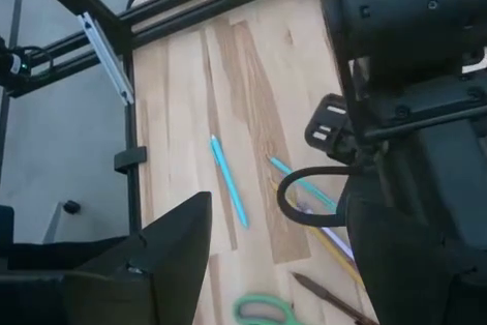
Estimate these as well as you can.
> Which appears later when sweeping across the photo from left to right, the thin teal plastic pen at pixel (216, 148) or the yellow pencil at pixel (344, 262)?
the yellow pencil
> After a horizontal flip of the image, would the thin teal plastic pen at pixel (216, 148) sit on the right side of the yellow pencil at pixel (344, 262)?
yes
